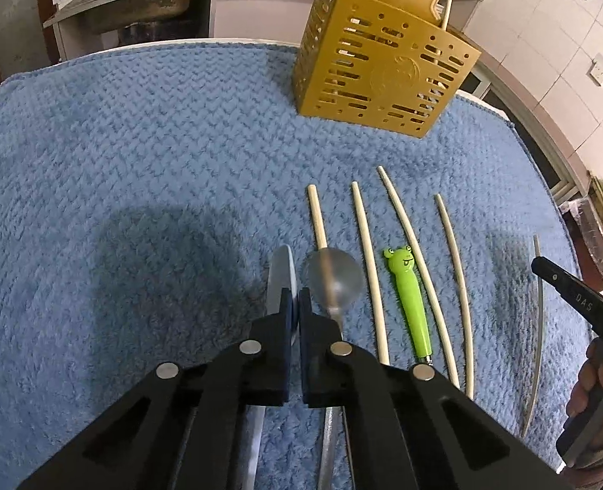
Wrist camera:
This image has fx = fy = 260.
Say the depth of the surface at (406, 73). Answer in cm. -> 18.8
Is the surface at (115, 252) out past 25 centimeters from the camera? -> no
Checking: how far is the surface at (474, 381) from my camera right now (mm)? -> 163
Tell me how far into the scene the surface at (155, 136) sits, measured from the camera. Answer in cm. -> 18.2
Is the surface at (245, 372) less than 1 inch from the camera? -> no
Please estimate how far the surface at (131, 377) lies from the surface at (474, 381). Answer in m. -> 0.246
